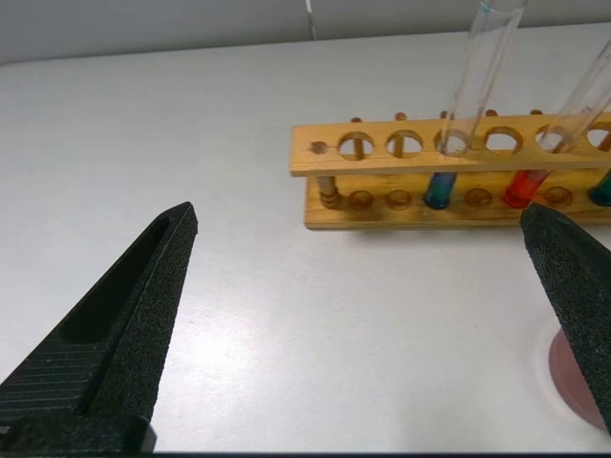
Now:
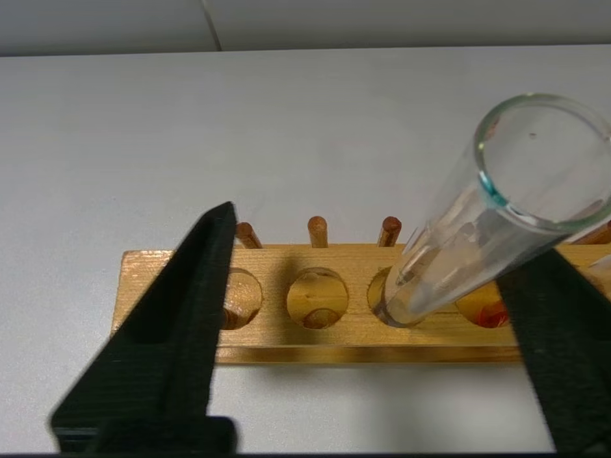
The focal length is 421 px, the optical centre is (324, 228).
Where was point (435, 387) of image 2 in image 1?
[476, 242]
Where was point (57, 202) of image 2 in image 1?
[211, 139]
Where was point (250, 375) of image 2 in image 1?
[350, 236]
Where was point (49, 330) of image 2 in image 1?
[213, 214]
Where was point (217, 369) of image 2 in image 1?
[327, 233]
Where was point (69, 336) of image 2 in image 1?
[227, 217]
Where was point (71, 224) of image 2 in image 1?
[222, 151]
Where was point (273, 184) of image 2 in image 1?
hidden
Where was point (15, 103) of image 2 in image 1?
[176, 79]
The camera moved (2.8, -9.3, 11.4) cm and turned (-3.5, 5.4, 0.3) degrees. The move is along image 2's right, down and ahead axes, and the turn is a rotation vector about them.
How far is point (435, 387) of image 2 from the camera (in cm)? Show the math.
In image 1: (476, 242)
Lens distortion: small
Corrected for the turn = (476, 242) rotated by (3.5, -5.4, -0.3) degrees = (432, 216)
Shift in y = 216 - 387 = -171 px
Pixels from centre = 216 - 228 = -12 px
Depth = (focal length × move down - pixels from centre × move ahead) / shift = (421 × (-9.3) - (-12) × 11.4) / (-171) = (-3915.3 - (-136.8)) / (-171) = -3778.5 / (-171) = 22.1 cm
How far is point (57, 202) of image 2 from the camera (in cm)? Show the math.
In image 1: (211, 139)
Lens distortion: small
Corrected for the turn = (211, 139) rotated by (3.5, -5.4, -0.3) degrees = (165, 109)
Shift in x = 165 - 57 = 108 px
Pixels from centre = 165 - 324 = -159 px
Depth = (focal length × move right - pixels from centre × move ahead) / shift = (421 × 2.8 - (-159) × 11.4) / 108 = (1178.8 - (-1812.6)) / 108 = 2991.4 / 108 = 27.7 cm
